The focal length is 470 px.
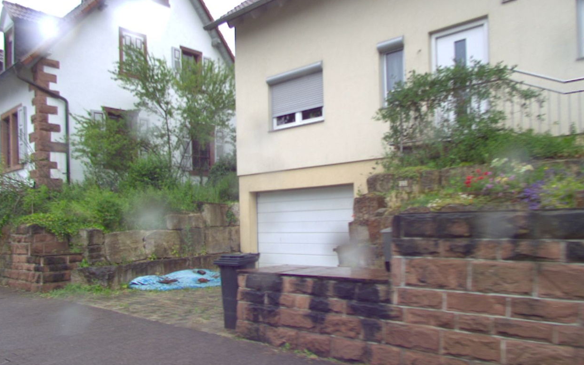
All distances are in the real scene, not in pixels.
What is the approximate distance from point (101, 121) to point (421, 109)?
10.7 metres

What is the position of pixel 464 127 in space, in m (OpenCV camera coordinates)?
(2.71, -0.83, 7.64)

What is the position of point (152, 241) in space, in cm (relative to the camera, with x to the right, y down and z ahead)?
(-325, 135, 1074)

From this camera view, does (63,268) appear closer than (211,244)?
Yes

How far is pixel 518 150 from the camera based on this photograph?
6.75m

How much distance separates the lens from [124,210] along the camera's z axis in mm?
10885

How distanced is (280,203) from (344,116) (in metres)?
2.84

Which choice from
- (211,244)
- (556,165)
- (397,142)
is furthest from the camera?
(211,244)

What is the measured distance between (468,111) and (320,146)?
3.83 m

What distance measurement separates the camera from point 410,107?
846cm

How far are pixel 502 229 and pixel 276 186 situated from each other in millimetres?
8230

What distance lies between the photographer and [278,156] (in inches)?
461

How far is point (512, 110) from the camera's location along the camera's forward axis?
8245 millimetres

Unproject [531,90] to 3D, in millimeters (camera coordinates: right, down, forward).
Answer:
(3450, -1285, 7123)

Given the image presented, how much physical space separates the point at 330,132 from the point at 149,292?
5169 mm

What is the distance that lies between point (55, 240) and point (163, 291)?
2.73m

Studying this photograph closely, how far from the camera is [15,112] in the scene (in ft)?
51.2

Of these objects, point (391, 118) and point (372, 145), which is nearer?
point (391, 118)

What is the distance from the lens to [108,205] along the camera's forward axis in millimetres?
10421

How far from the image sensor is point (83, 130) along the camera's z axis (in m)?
15.2

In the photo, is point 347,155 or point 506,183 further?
point 347,155

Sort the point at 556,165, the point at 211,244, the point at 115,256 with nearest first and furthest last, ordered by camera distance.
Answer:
the point at 556,165 < the point at 115,256 < the point at 211,244

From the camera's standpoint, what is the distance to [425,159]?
8.20 m
